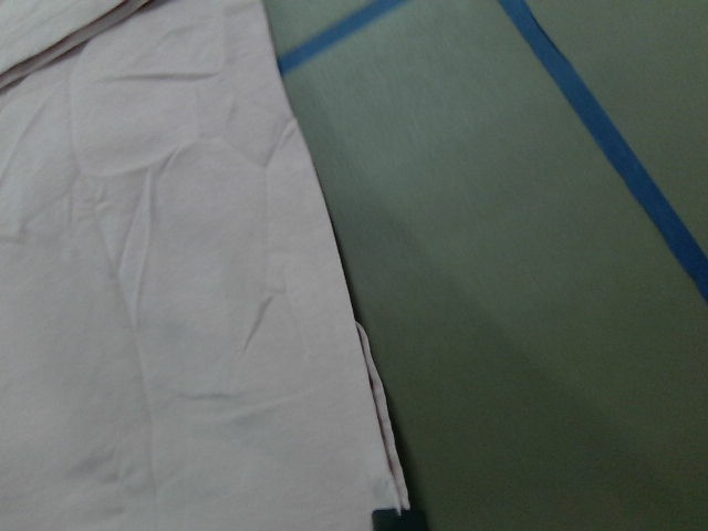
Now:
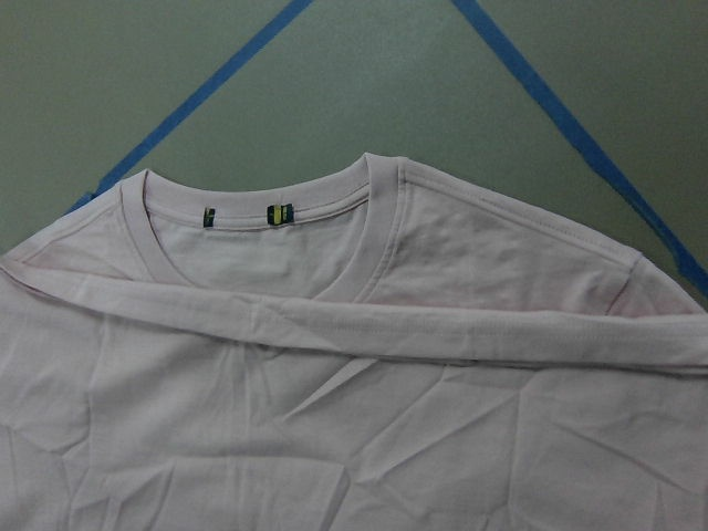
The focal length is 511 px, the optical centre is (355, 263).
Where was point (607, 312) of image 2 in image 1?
out of view
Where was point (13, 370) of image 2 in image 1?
out of view
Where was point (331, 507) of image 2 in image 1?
out of view
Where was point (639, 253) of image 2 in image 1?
out of view
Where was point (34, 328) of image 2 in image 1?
out of view
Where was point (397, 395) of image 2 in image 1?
out of view
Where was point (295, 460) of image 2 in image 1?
out of view
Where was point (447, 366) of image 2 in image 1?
out of view
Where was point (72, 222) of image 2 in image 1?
out of view
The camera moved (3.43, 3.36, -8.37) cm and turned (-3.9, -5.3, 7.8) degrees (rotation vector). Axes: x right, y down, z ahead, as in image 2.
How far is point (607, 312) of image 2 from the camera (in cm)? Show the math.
Match in image 1: out of view, so can't triangulate
Depth by eye ≈ 26.2 cm
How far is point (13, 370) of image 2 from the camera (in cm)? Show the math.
Match in image 1: out of view, so can't triangulate
Depth by eye ≈ 37.0 cm
